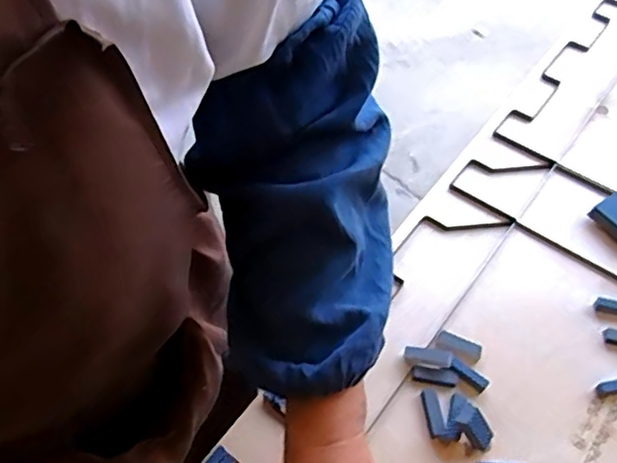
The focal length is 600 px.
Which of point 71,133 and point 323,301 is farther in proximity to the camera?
point 323,301

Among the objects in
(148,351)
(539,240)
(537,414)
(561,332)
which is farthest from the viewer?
(539,240)

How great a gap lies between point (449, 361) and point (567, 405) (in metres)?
0.10

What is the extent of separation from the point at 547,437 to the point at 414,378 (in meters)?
0.11

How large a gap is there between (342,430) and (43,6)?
285mm

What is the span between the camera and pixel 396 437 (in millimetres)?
491

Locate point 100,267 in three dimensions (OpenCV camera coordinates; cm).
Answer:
(-8.1, 1.4, 23.1)

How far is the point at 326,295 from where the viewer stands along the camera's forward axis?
1.195ft

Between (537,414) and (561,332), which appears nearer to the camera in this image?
(537,414)

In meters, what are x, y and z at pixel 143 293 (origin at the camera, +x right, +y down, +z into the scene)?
(-0.074, 0.028, 0.269)

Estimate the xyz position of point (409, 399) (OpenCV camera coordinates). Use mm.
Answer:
(84, 140, 509)

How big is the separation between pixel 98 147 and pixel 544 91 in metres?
0.68

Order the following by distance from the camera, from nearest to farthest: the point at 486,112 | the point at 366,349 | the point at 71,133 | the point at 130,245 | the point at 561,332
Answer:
the point at 71,133 < the point at 130,245 < the point at 366,349 < the point at 561,332 < the point at 486,112

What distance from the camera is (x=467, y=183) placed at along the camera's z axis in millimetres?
653

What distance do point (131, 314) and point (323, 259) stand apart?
0.13 meters

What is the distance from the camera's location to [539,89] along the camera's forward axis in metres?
0.76

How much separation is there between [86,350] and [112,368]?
0.111 ft

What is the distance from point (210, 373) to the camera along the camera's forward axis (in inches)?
18.09

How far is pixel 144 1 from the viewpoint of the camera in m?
0.20

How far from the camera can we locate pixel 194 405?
447 millimetres

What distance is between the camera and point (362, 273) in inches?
15.31

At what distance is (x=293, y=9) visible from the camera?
293 millimetres

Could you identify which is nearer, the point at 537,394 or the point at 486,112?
the point at 537,394
